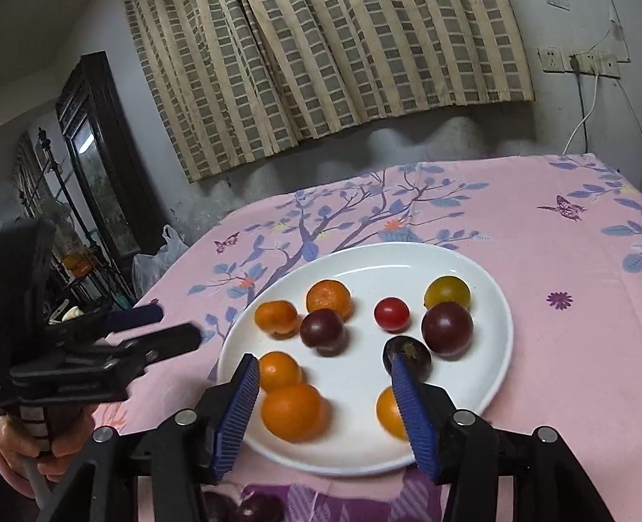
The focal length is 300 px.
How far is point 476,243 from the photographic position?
0.32m

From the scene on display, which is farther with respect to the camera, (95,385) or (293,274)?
(293,274)

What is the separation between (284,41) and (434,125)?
1.827 feet

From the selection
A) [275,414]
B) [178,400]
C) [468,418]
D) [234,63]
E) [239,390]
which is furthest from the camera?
[234,63]

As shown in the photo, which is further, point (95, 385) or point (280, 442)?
point (280, 442)

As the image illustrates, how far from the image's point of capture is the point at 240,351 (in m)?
0.27

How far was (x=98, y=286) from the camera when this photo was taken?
212.9 cm

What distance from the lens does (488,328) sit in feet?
0.67

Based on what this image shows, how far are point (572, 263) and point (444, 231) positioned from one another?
17.2cm

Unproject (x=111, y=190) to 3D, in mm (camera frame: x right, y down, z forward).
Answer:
(-1161, -418, 1327)

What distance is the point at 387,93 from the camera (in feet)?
2.63

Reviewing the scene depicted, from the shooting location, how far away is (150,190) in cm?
148.5

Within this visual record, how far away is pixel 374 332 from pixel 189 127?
1295mm

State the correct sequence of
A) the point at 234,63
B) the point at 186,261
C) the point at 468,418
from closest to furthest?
the point at 468,418 < the point at 186,261 < the point at 234,63

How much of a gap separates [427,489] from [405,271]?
0.22 metres

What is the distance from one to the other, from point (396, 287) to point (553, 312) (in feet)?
0.52

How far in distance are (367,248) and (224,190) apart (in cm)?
117.4

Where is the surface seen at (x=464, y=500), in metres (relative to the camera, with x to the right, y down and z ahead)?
(0.031, 0.051, 0.043)

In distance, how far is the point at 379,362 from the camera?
0.23 m

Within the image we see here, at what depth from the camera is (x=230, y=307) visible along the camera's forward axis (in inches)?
15.49

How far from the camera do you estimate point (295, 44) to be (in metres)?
0.75

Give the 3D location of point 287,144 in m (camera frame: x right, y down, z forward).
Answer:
(-0.108, -0.375, 0.901)

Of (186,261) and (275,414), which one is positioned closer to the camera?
(275,414)
